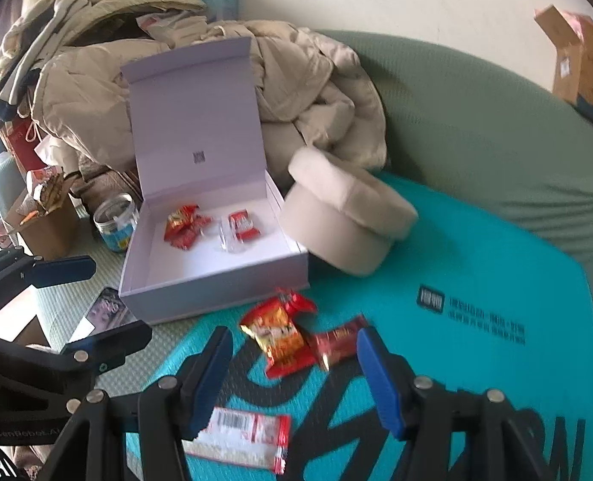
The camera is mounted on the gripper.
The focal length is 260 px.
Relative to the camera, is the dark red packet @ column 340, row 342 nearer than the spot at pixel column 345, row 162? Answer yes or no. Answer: Yes
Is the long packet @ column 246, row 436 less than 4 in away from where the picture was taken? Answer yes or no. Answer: No
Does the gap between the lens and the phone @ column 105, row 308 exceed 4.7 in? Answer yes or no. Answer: Yes
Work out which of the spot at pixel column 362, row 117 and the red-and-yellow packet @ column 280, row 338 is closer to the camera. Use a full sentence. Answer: For the spot at pixel column 362, row 117 versus the red-and-yellow packet @ column 280, row 338, closer to the camera is the red-and-yellow packet @ column 280, row 338.
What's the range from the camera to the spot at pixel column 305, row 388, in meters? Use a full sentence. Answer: In this image, the depth of the spot at pixel column 305, row 388 is roughly 0.225 m.
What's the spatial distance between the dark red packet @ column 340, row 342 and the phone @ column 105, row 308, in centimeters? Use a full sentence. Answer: A string stretched from the dark red packet @ column 340, row 342 to the phone @ column 105, row 308 would measure 30.9 cm.
